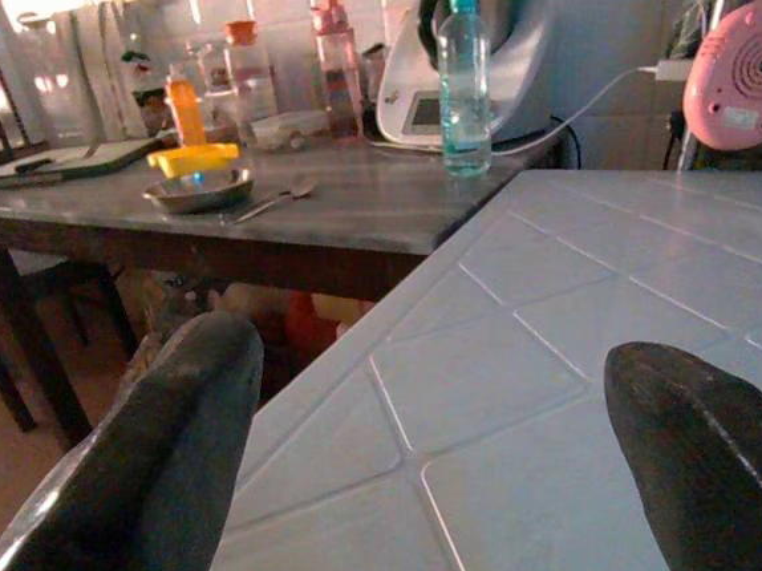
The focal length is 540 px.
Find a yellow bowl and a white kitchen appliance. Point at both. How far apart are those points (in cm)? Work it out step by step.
Yellow bowl: pixel (178, 162), depth: about 79.8 cm
White kitchen appliance: pixel (521, 89), depth: about 81.5 cm
Difference across the image: about 52.8 cm
Depth difference = 81.5 - 79.8 = 1.7 cm
Distance = sqrt(difference across the image^2 + depth difference^2) = sqrt(52.8^2 + 1.7^2) = 52.8 cm
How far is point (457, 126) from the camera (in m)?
0.704
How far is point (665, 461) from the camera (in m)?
0.078
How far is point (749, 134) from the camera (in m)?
0.583
